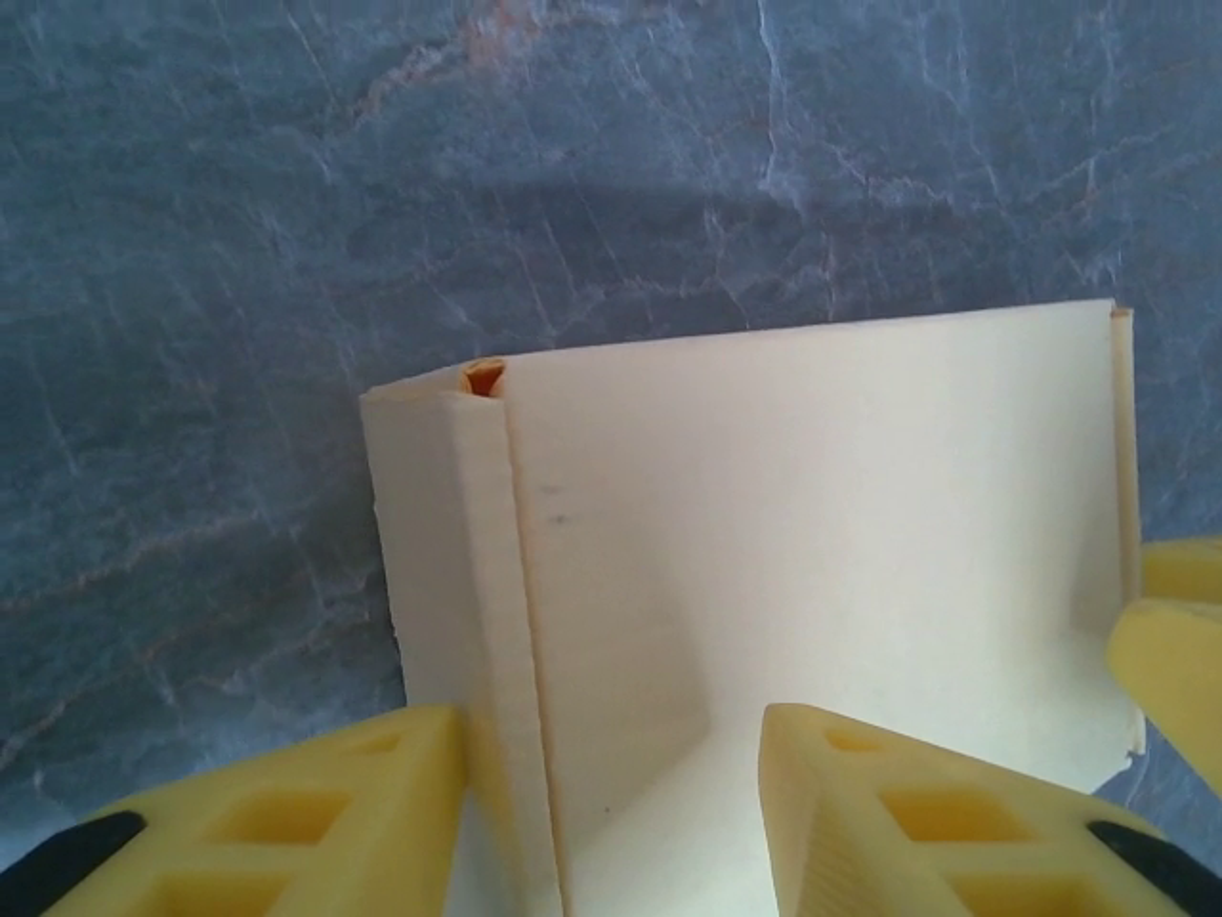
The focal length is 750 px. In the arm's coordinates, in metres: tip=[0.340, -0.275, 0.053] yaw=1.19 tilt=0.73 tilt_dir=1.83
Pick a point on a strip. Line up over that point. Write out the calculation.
Strip: pixel (501, 633)
Where the gripper would land: (611, 738)
Offset right in the image ≈ -0.015 m
Offset up in the image ≈ 0.016 m
Image right, in the arm's axes = (cos(yaw), sin(yaw)) = (cos(1.19), sin(1.19)) = (0.372, 0.928)
Image up, in the arm's axes = (-sin(yaw), cos(yaw)) = (-0.928, 0.372)
Move = offset right · image right + offset up · image up = -0.015 · (0.372, 0.928) + 0.016 · (-0.928, 0.372) = (-0.020, -0.008) m
New position = tip + move = (0.340, -0.275) + (-0.020, -0.008) = (0.320, -0.283) m
Length of the move = √((-0.020)² + (-0.008)²) = 0.022 m
Lined up already (within 0.02 m)? 0.022 ≥ 0.02, so no
